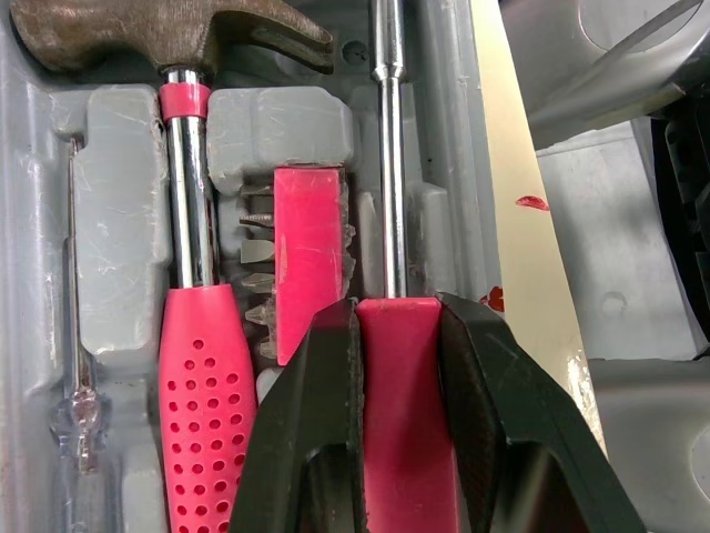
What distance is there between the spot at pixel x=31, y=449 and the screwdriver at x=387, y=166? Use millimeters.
~104 mm
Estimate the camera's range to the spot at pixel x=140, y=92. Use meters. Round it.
About 0.11 m.
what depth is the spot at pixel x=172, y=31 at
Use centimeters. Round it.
The camera is 10 cm from the spot at pixel x=172, y=31.
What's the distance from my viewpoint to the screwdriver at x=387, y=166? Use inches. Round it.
Approximately 4 in.
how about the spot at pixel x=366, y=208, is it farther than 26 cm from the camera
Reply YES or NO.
NO.
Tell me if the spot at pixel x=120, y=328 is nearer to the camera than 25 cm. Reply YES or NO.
YES.
